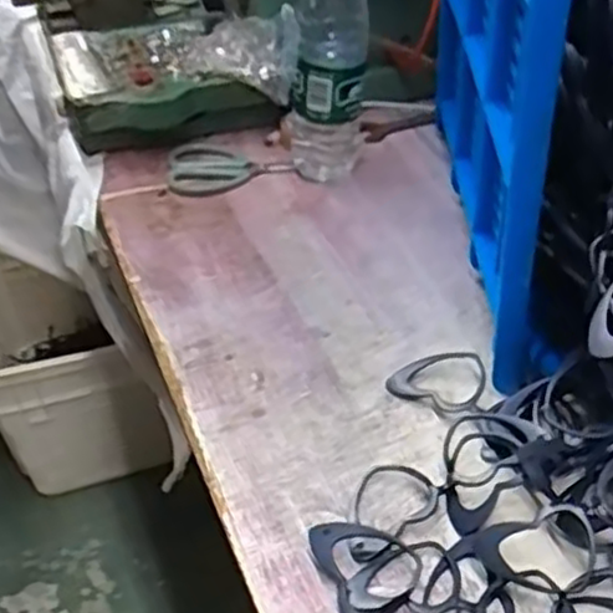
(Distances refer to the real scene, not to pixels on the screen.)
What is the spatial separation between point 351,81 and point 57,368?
2.305 ft

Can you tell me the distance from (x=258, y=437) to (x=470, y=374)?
17.4 centimetres

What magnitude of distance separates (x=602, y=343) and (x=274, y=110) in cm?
53.1

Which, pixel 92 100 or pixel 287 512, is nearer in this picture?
pixel 287 512

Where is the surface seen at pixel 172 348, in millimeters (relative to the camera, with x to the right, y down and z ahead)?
(-105, 35, 690)

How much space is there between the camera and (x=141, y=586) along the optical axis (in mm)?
1331

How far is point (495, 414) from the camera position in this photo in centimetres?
58.3

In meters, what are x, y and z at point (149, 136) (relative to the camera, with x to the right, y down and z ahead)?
(-0.151, -0.164, 0.891)

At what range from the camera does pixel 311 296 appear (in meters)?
0.731

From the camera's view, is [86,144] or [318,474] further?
[86,144]

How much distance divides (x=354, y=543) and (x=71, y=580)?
3.170 ft

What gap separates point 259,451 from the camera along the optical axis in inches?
23.53

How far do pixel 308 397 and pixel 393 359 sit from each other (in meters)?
0.078

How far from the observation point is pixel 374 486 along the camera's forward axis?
1.864ft

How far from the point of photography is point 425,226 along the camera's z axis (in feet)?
2.636

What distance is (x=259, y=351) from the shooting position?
0.682 m

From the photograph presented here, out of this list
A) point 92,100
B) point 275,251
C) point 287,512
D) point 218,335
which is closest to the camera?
point 287,512

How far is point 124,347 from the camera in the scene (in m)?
0.968

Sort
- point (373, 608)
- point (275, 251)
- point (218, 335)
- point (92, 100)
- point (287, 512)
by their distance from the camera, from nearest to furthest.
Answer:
point (373, 608), point (287, 512), point (218, 335), point (275, 251), point (92, 100)

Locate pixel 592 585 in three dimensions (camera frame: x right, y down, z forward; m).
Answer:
(0.178, 0.173, 0.493)

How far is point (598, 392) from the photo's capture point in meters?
0.577

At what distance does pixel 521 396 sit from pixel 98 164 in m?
0.509

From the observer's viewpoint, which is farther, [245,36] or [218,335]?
[245,36]
